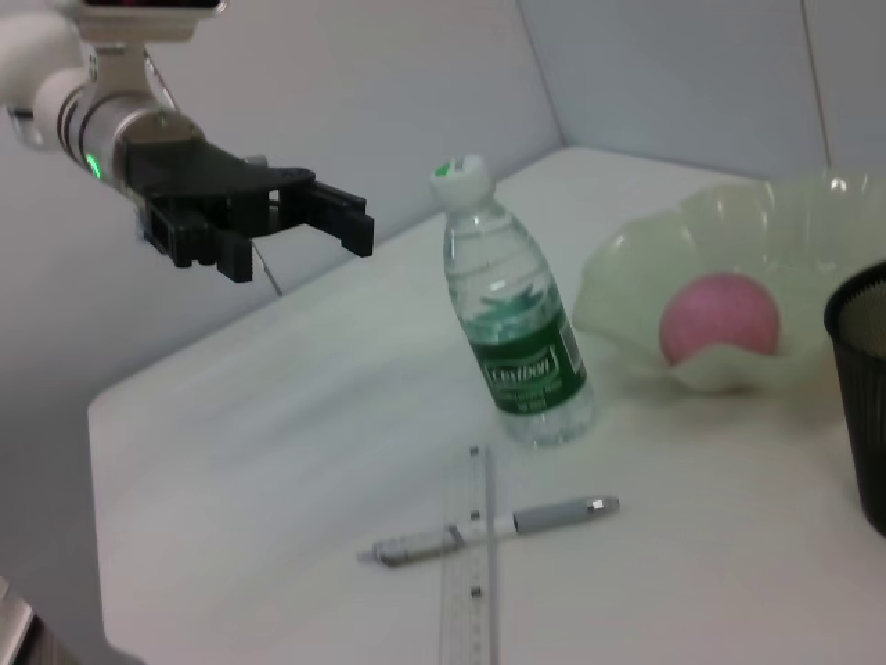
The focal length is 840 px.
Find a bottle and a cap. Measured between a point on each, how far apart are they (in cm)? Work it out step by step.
Bottle: at (503, 287), depth: about 45.6 cm
Cap: at (463, 183), depth: about 43.7 cm
Offset across the image: about 5.7 cm
Depth offset = 45.6 - 43.7 = 1.9 cm
Distance = sqrt(offset across the image^2 + depth offset^2) = sqrt(5.7^2 + 1.9^2) = 6.0 cm
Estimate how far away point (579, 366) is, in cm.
49.3
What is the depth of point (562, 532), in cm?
43.7
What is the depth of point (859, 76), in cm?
56.4
